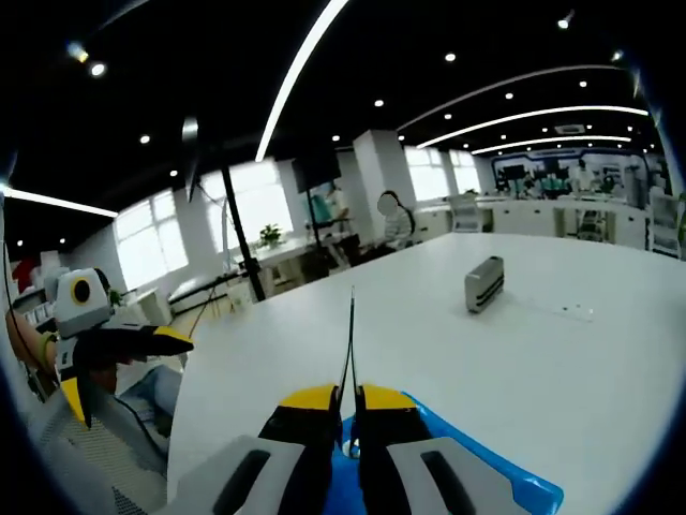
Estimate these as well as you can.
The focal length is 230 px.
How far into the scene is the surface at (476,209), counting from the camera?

234.8 cm

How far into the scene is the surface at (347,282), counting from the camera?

65.8 cm

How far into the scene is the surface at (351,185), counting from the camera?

462.2 cm

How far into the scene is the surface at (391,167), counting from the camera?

381.0 cm

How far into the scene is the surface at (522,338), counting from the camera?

23.1 cm

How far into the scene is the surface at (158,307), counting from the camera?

287.5 cm

